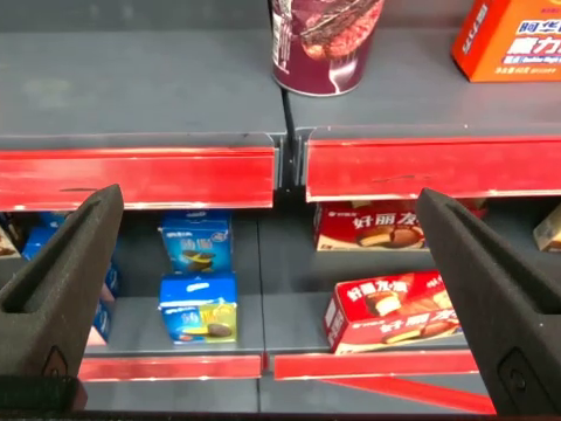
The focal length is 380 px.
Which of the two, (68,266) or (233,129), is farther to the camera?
(233,129)

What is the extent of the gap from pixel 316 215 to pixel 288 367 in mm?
251

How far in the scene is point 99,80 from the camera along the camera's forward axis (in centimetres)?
27.1

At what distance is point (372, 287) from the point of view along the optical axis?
0.524m

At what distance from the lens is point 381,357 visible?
1.908ft

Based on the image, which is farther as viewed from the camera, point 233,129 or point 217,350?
point 217,350

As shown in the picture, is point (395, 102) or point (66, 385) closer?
point (66, 385)

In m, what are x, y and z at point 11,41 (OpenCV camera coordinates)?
(-0.227, -0.143, 0.299)

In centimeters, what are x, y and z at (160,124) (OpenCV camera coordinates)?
(-7.9, -5.6, 24.4)

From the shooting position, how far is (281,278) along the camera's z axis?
0.639m

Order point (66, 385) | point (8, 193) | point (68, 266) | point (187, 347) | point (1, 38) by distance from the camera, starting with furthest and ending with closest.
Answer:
point (187, 347) → point (1, 38) → point (8, 193) → point (68, 266) → point (66, 385)

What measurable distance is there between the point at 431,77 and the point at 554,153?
9.3 centimetres

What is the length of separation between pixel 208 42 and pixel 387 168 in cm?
17.8

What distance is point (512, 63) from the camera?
0.907ft

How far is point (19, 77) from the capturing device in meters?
0.269

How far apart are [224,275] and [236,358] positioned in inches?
5.84

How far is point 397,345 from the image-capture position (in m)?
0.582

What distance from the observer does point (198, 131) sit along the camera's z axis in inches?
9.49

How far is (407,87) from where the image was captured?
0.913 feet

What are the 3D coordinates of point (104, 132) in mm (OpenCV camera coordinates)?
(-114, -50, 236)

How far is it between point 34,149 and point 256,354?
440 millimetres

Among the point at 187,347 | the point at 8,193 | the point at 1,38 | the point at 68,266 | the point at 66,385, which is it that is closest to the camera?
the point at 66,385

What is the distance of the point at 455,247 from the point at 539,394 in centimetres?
3.9
